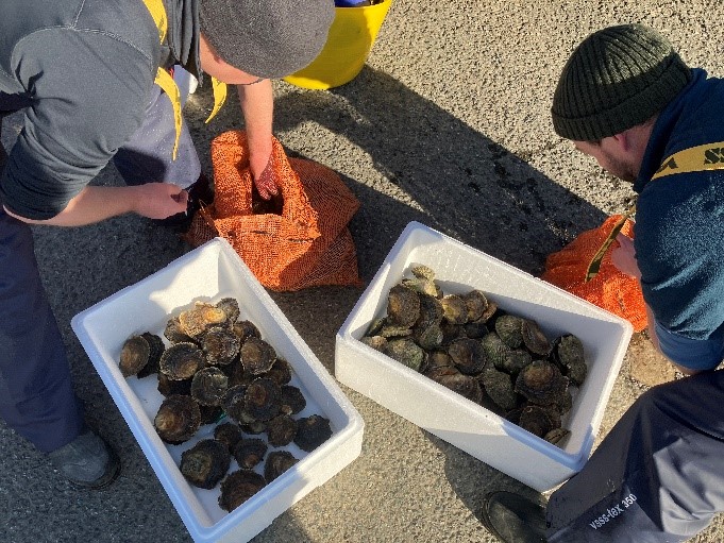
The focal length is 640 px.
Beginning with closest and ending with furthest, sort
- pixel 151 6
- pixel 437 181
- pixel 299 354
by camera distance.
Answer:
pixel 151 6 → pixel 299 354 → pixel 437 181

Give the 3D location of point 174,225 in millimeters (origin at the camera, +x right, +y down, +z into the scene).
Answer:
(-739, -180, 2523)

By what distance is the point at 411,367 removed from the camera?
2.10 metres

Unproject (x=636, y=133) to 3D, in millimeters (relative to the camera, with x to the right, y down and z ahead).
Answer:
(705, -355, 1643)

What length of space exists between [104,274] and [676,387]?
1.99 m

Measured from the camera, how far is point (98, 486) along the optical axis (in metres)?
2.05

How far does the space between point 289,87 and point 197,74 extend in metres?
1.50

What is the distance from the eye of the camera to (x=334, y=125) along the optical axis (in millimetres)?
2889

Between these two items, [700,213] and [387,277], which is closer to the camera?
[700,213]

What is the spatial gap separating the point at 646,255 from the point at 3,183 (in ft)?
4.83

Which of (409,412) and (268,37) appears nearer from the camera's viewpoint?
(268,37)

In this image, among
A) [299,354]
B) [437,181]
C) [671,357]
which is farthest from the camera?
[437,181]

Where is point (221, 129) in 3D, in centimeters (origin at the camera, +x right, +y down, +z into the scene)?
(-61, -62, 280)

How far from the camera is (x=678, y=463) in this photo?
4.94ft

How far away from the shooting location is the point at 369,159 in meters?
2.81

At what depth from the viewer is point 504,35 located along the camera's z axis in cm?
327

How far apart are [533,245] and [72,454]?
73.6 inches

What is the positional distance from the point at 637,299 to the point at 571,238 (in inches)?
19.8

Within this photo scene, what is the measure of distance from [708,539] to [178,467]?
5.75 feet

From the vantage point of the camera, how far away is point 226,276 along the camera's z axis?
2.23 metres

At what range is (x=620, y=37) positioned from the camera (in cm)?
158

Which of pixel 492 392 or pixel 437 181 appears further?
pixel 437 181

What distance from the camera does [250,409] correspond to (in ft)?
6.50
